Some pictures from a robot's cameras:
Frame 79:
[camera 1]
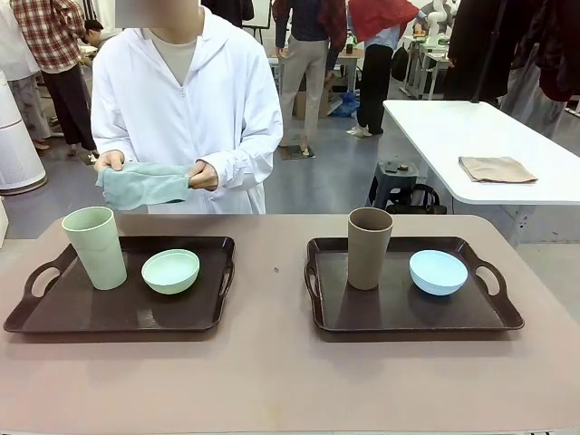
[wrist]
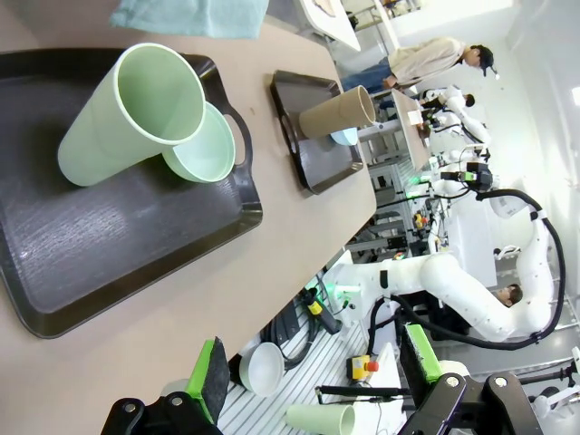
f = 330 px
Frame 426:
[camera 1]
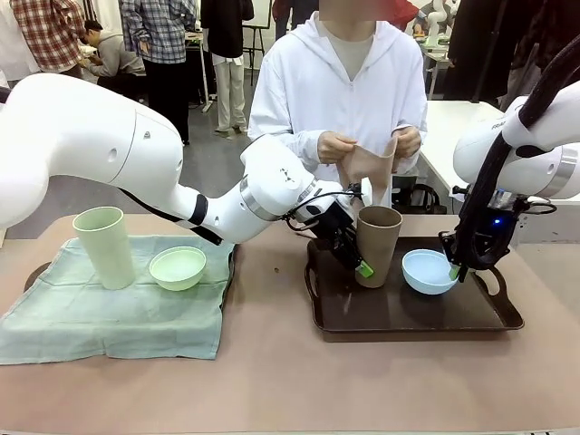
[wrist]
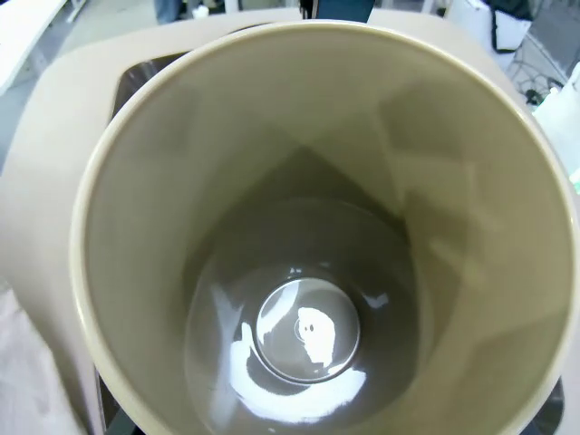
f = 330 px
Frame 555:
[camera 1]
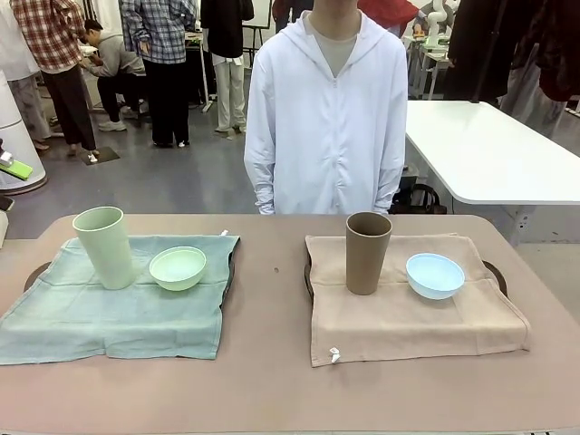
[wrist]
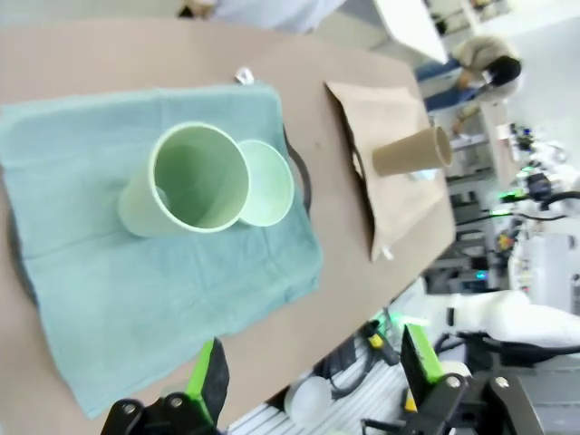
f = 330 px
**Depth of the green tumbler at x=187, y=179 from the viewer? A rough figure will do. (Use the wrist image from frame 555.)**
Approximately 33 cm.

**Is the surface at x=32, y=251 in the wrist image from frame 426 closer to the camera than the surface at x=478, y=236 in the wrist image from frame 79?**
Yes.

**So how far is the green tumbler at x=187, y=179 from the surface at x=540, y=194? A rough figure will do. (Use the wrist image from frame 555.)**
Approximately 97 cm.

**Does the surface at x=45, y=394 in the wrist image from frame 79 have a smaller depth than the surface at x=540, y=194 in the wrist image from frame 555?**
Yes.

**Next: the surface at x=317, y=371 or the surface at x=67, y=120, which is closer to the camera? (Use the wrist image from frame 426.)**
The surface at x=317, y=371.

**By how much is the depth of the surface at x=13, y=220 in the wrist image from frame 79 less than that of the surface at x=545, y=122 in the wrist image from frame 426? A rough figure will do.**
18 cm.

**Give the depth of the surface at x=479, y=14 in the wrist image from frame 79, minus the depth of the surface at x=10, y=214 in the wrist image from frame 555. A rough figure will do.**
269 cm.

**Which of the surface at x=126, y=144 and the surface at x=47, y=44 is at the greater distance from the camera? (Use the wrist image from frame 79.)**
The surface at x=47, y=44.

